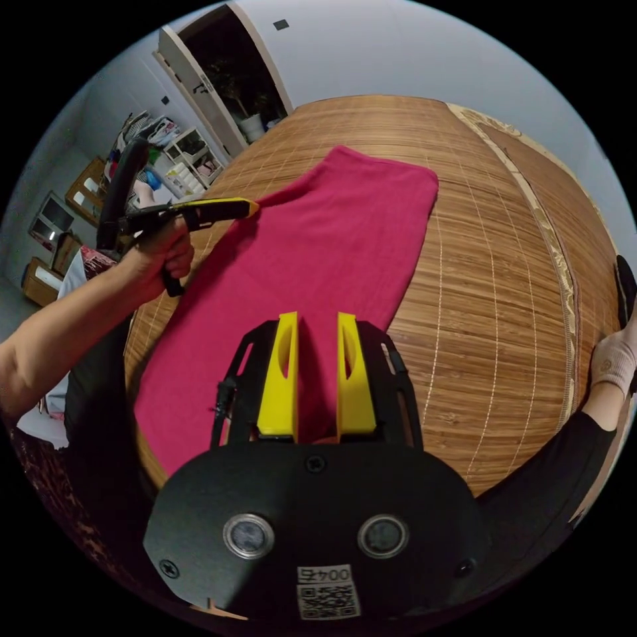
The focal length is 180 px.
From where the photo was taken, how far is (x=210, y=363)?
25.1cm

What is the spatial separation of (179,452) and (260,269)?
0.351 meters

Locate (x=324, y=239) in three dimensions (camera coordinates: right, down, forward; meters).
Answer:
(0.012, -0.127, 0.264)

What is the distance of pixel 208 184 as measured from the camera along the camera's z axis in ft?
6.417

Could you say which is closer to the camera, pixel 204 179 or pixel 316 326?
pixel 316 326

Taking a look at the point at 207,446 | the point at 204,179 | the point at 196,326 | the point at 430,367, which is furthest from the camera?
the point at 204,179

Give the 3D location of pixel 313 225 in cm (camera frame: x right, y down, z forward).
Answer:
(-0.5, -15.9, 27.7)

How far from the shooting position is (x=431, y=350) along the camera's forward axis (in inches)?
7.35

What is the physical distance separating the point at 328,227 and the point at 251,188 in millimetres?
306

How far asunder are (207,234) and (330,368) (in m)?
0.424

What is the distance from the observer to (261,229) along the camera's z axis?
30.2 centimetres

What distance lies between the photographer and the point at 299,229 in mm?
281

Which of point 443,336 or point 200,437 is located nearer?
point 443,336

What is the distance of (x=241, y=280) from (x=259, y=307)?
65mm

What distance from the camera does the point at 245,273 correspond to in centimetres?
28.3

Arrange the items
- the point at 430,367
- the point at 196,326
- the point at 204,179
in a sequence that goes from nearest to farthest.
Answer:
the point at 430,367, the point at 196,326, the point at 204,179

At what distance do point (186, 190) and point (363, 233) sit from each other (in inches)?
119.55

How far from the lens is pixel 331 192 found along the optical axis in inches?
11.40

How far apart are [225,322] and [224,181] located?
538mm

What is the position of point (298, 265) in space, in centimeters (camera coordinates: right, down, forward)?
(-2.6, -8.4, 26.1)

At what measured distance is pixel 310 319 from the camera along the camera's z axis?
9.16 inches

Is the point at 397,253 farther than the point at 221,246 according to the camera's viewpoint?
No

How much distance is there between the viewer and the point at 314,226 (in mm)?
276
